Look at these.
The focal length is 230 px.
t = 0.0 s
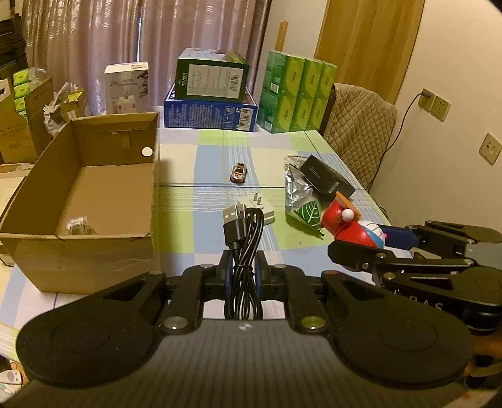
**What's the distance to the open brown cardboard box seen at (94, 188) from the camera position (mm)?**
About 423 mm

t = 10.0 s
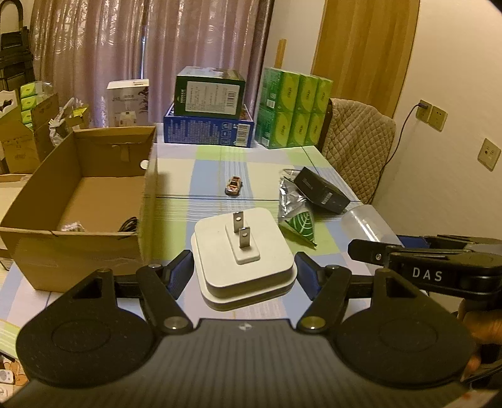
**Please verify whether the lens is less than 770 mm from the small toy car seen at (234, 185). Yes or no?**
Yes

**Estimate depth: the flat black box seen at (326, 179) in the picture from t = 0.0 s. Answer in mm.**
About 448 mm

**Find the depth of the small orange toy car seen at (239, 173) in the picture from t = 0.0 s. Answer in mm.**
About 523 mm

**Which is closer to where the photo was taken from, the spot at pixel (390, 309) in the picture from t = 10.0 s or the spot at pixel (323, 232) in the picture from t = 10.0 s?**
The spot at pixel (390, 309) in the picture from t = 10.0 s

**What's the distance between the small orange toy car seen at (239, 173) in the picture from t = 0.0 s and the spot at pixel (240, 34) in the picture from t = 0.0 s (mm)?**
About 1272 mm

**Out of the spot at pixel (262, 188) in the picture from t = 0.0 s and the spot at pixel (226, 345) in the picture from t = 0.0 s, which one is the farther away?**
The spot at pixel (262, 188) in the picture from t = 0.0 s

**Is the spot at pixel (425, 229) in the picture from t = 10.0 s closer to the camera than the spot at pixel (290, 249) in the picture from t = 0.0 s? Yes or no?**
No

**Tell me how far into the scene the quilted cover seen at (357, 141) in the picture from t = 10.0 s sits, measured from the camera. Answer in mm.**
About 940 mm

